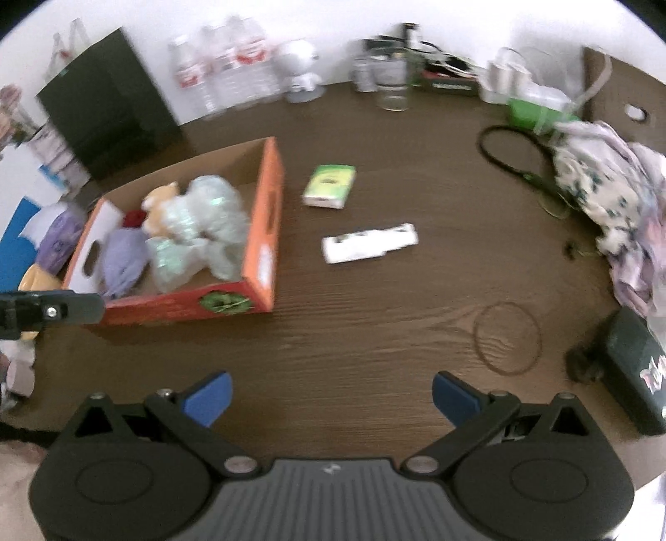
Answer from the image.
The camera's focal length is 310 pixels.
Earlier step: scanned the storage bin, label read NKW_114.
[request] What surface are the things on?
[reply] They are on a dark brown wood-grain tabletop.
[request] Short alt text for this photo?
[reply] Robot gripper over a cluttered table
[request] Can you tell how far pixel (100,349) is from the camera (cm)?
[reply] about 35.5 centimeters
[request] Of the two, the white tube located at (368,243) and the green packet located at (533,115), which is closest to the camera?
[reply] the white tube
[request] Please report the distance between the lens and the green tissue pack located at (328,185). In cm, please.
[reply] about 37.2 centimeters
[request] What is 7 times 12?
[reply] 84
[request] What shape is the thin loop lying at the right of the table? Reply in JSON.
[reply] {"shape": "ring"}
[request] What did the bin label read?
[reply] NKW_114
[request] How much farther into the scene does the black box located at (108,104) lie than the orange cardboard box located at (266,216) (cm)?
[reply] about 8.1 centimeters
